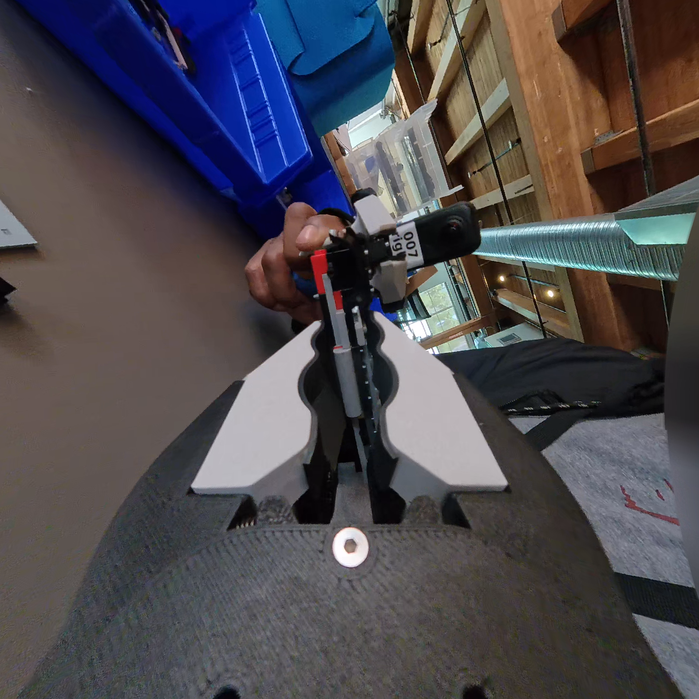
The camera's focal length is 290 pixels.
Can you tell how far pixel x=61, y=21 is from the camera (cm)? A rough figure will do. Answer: about 17 centimeters
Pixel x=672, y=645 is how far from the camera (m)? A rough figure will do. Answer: about 0.13 meters
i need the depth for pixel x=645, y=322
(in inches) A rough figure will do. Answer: about 137 inches
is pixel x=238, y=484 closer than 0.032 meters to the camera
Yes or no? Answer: no
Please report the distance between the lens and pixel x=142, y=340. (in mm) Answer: about 157 millimeters
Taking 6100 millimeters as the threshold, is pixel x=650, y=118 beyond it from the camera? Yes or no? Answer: no
